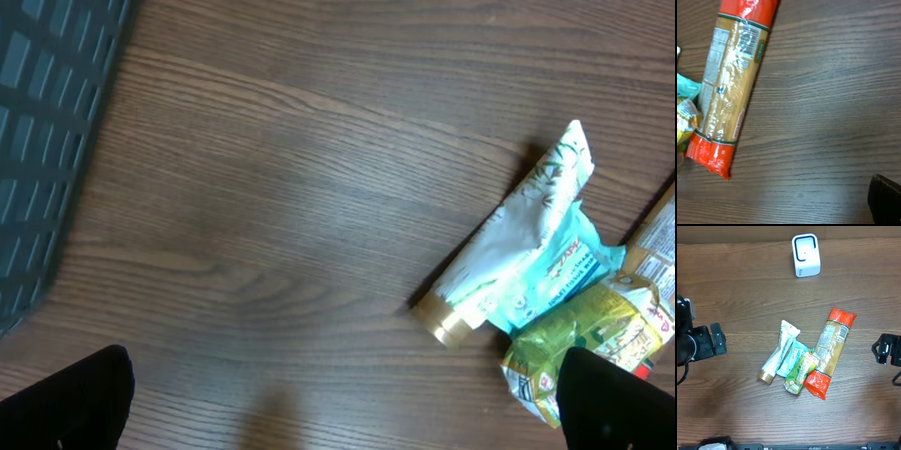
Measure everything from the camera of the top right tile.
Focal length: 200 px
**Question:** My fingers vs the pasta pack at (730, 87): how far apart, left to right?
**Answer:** That's 5.8 centimetres to the left.

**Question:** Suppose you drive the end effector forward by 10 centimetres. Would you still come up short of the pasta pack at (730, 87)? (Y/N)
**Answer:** Y

